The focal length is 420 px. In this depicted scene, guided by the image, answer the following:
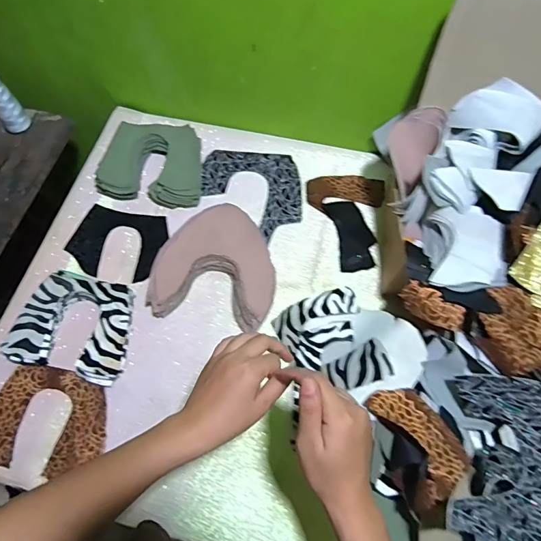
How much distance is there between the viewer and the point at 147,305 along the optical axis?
1.982 feet

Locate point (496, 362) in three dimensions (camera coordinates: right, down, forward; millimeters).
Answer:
(236, 95, 472)

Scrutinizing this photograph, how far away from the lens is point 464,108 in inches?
20.96

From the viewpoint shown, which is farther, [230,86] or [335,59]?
[230,86]

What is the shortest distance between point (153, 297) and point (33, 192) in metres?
0.32

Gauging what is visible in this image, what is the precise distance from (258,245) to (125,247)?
205 mm

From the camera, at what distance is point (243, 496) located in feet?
1.69

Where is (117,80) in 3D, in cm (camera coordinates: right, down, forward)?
(-27.1, -33.6, 70.4)

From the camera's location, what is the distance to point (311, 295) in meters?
0.61

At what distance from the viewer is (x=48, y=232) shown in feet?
2.09

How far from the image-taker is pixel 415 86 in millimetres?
572

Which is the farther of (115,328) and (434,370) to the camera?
(115,328)

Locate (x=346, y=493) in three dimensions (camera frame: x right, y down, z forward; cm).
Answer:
(5.8, 17.3, 34.8)

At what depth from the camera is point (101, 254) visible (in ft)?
2.08

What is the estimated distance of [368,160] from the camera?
2.269 ft

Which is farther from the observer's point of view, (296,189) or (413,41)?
(296,189)

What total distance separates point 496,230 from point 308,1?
0.35 meters

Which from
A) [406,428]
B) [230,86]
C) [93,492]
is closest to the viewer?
[93,492]

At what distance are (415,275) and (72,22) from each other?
0.62 m

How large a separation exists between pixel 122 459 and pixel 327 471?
0.562 feet

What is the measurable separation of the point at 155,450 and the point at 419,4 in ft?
1.82

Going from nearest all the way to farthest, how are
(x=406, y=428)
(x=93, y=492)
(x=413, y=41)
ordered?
(x=93, y=492) → (x=406, y=428) → (x=413, y=41)

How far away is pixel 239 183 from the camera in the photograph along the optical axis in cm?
68.7
